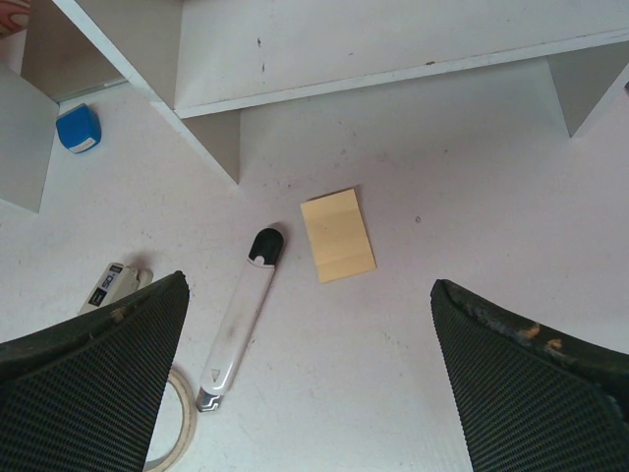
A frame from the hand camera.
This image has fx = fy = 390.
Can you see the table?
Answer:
yes
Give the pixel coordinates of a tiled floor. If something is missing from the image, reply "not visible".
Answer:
not visible
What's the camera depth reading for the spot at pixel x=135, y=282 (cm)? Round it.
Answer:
37
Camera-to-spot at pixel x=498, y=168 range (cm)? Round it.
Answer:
34
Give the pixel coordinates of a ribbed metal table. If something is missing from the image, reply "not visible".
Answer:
not visible
